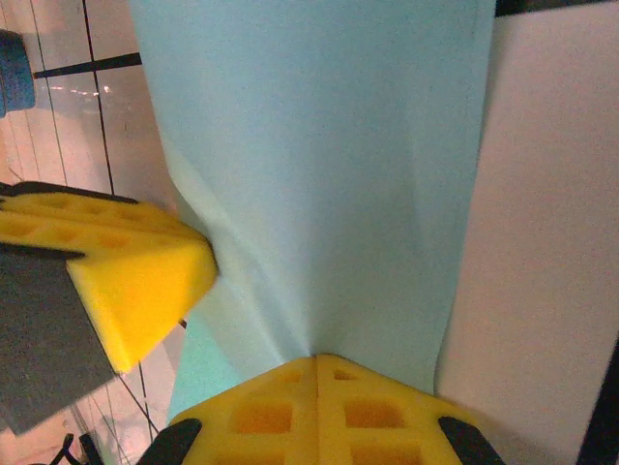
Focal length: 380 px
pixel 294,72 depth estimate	2.7 in
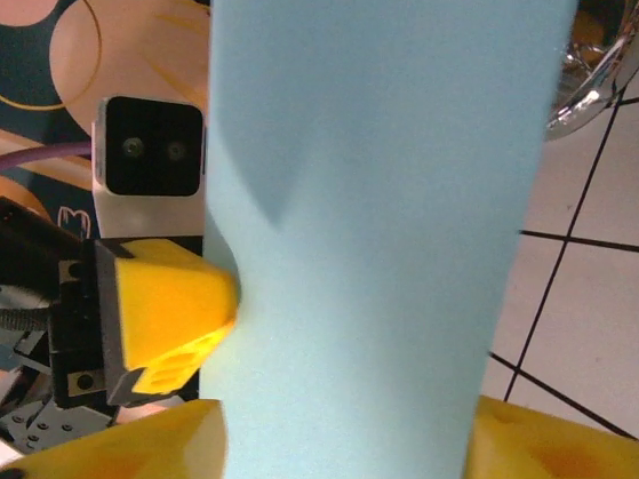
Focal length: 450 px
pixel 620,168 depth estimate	11.5 in
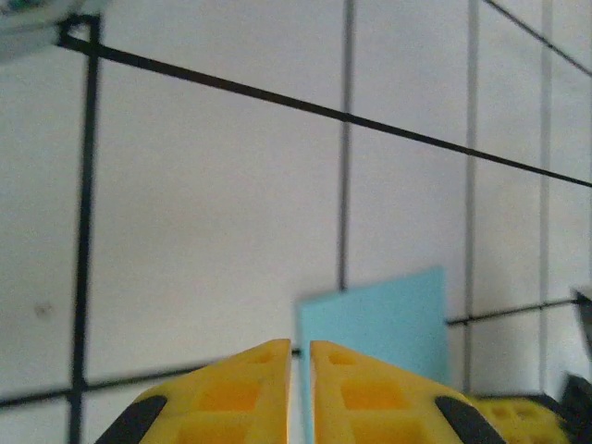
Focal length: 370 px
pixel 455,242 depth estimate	8.2 in
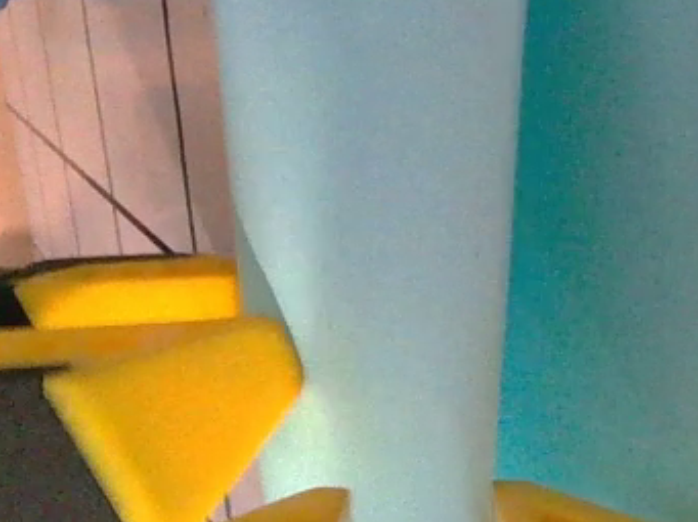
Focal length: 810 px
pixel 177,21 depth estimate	8.0 in
